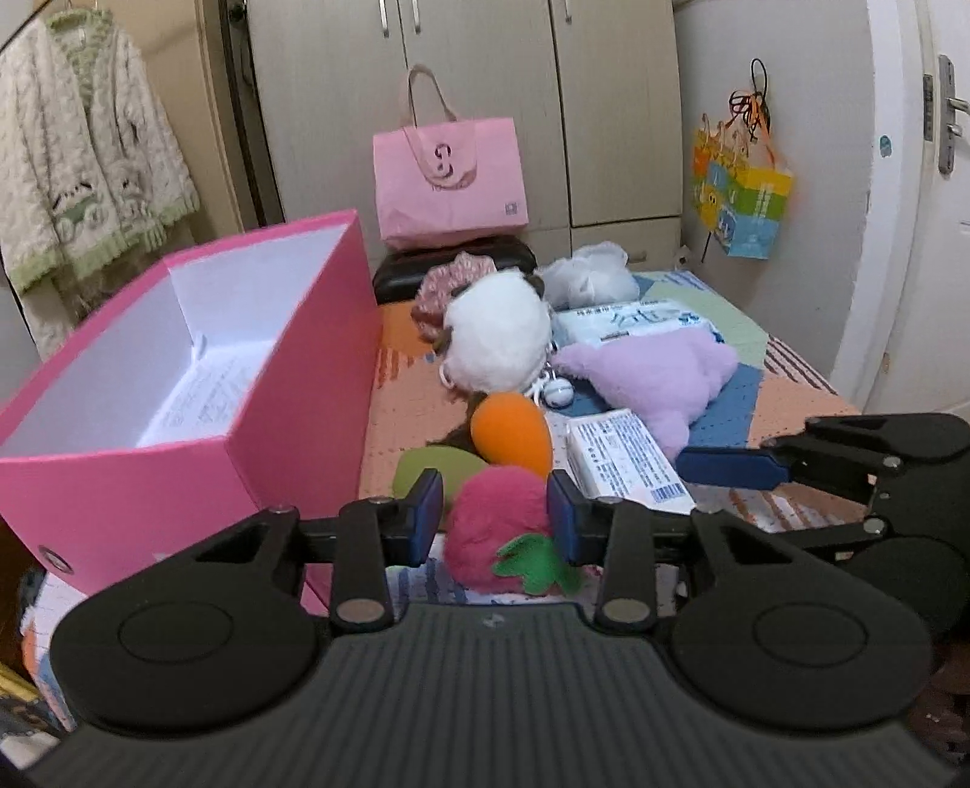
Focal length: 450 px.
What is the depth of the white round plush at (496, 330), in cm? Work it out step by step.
Physical span ~ 6.2 cm
Edge pixels: (451, 329), (551, 332)
Span in the image = sqrt((551 - 451)**2 + (332 - 329)**2) = 100 px
Distance from the camera = focal length * physical span / span in the image = 450 * 6.2 / 100 = 27.9 cm
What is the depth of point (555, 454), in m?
0.255
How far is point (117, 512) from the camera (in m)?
0.123
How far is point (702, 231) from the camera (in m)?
1.099
